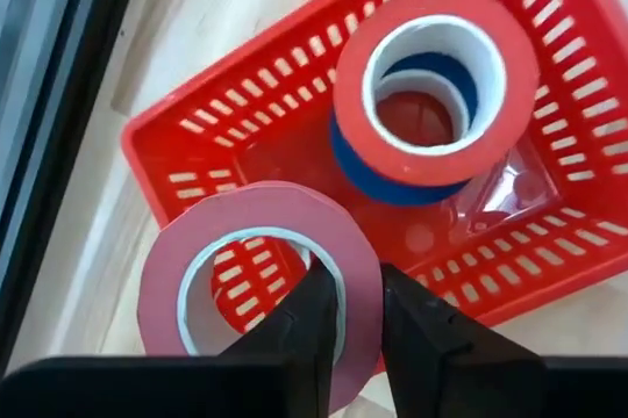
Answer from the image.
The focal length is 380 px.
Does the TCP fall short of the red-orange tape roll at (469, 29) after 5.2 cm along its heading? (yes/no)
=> no
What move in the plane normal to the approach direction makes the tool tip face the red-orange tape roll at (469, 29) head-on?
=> right 3.6 cm; up 6.9 cm
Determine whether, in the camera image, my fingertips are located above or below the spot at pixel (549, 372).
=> above
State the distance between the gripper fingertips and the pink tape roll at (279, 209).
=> about 3.3 cm
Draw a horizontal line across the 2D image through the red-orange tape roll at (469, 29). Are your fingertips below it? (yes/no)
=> yes
